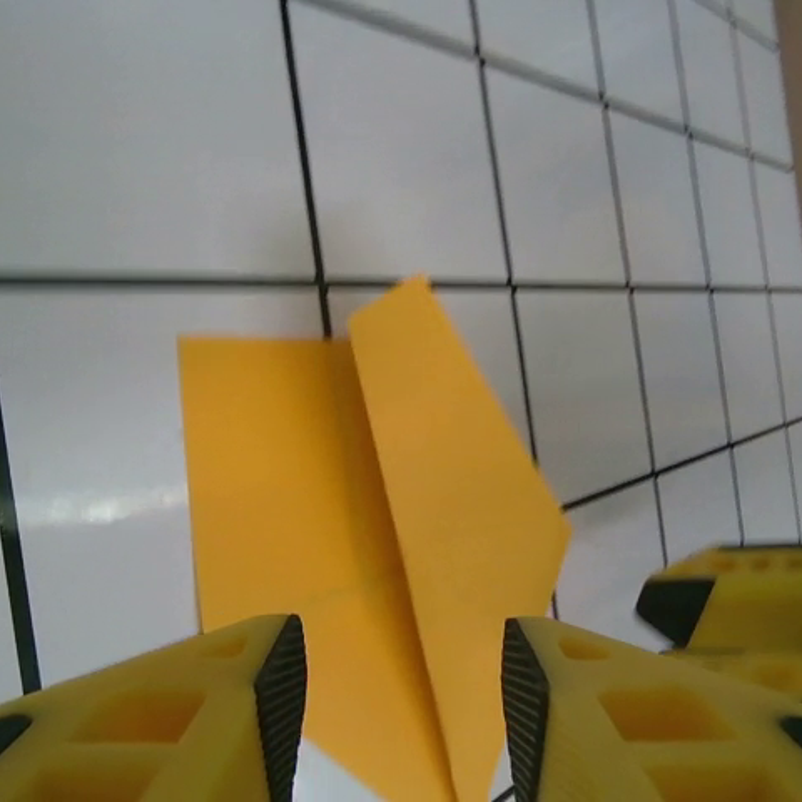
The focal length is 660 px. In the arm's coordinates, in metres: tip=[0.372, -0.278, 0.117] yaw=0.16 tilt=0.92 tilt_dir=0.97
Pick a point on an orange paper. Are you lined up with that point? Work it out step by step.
Orange paper: pixel (370, 500)
Going straight down, the gripper lands at: (128, 582)
Error right in the image ≈ 0.080 m
Error up in the image ≈ 0.023 m
Image right, in the arm's axes = (cos(yaw), sin(yaw)) = (cos(0.16), sin(0.16)) = (0.987, 0.159)
Image up, in the arm's axes = (-sin(yaw), cos(yaw)) = (-0.159, 0.987)
Move = error right × image right + error up × image up = 0.080 × (0.987, 0.159) + 0.023 × (-0.159, 0.987) = (0.075, 0.035) m
New position = tip + move = (0.372, -0.278) + (0.075, 0.035) = (0.447, -0.243) m
Distance to move = √(0.075² + 0.035²) = 0.083 m
Lined up (within 0.02 m)? 0.083 ≥ 0.02, so no
